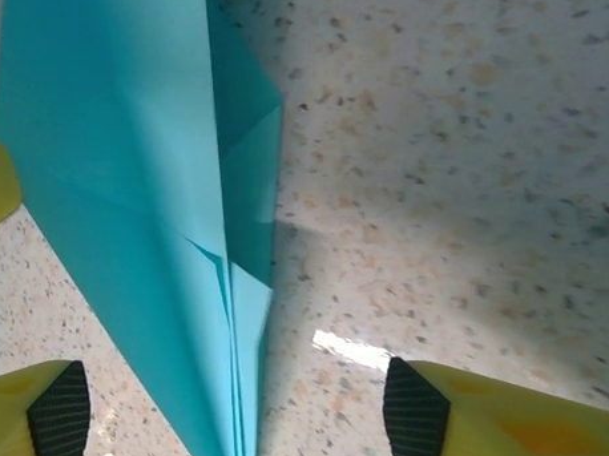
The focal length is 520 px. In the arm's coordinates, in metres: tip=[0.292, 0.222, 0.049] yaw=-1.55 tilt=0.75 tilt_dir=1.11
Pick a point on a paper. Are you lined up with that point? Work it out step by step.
Paper: pixel (137, 111)
Spot straight below the gripper: (348, 316)
Error right in the picture ≈ -0.059 m
Error up in the picture ≈ 0.050 m
Picture right, in the arm's axes = (cos(yaw), sin(yaw)) = (cos(-1.55), sin(-1.55)) = (0.021, -1.000)
Picture up, in the arm's axes = (-sin(yaw), cos(yaw)) = (1.000, 0.021)
Move = error right × picture right + error up × picture up = -0.059 × (0.021, -1.000) + 0.050 × (1.000, 0.021) = (0.049, 0.060) m
Target = tip + move = (0.292, 0.222) + (0.049, 0.060) = (0.341, 0.282) m
Distance to move = √(0.049² + 0.060²) = 0.077 m
Lined up (within 0.02 m)? 0.077 ≥ 0.02, so no
